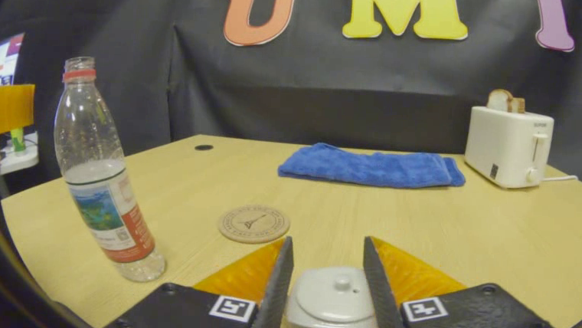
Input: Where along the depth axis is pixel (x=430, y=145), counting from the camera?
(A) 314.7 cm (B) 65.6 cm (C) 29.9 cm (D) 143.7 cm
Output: B
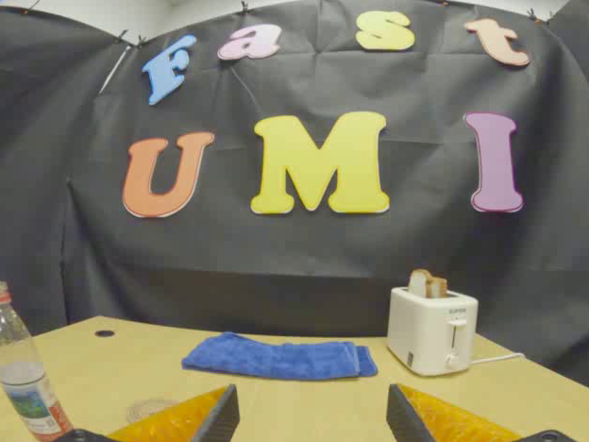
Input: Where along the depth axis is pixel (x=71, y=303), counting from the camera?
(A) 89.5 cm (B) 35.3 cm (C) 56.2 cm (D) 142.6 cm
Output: A
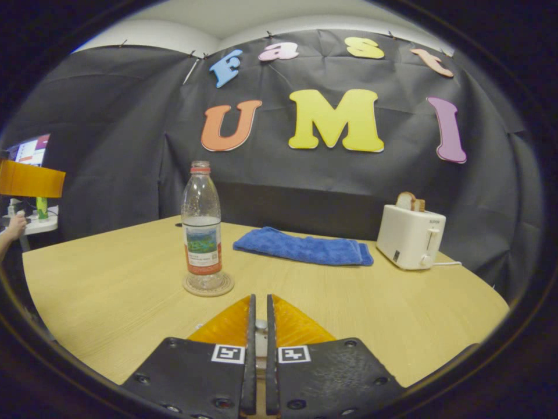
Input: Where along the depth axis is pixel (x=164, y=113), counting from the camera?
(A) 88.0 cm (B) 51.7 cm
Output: A
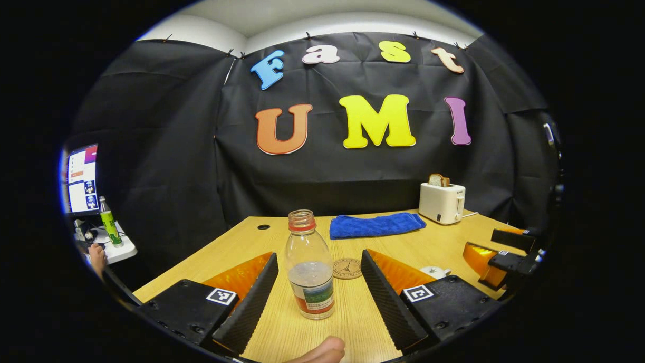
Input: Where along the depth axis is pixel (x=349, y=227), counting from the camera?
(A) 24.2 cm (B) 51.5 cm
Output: B
